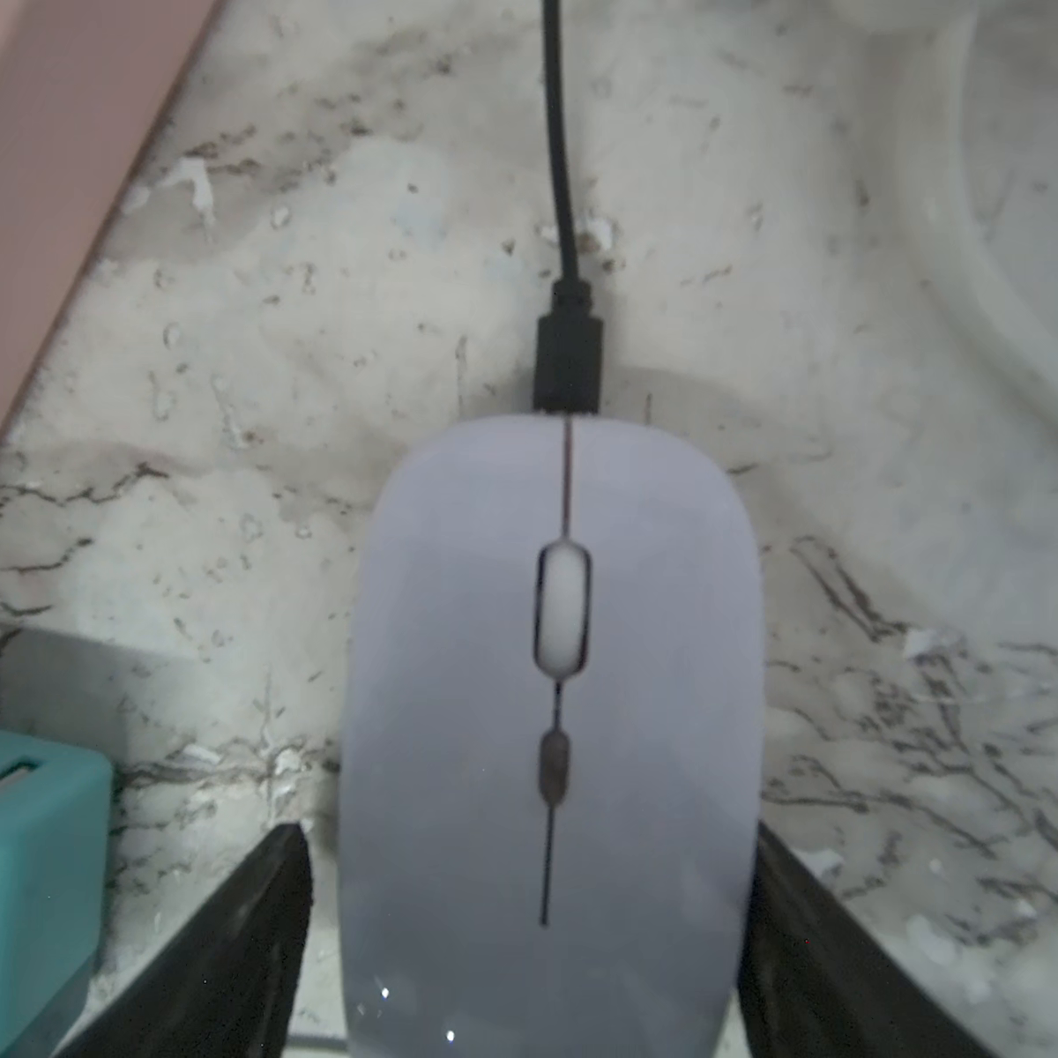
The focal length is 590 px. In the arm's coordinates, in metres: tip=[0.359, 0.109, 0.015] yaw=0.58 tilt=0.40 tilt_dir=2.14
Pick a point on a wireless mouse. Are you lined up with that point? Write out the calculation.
Wireless mouse: pixel (552, 733)
Where the gripper would land: (505, 863)
Error right in the image: about 0.007 m
Error up in the image: about 0.027 m
Image right, in the arm's axes = (cos(yaw), sin(yaw)) = (cos(0.58), sin(0.58)) = (0.836, 0.548)
Image up, in the arm's axes = (-sin(yaw), cos(yaw)) = (-0.548, 0.836)
Move = error right * image right + error up * image up = 0.007 * (0.836, 0.548) + 0.027 * (-0.548, 0.836) = (-0.009, 0.026) m
New position = tip + move = (0.359, 0.109) + (-0.009, 0.026) = (0.350, 0.135) m
Length of the move = sqrt((-0.009)^2 + 0.026^2) = 0.028 m
Lined up (within 0.02 m)? 0.028 >= 0.02, so no
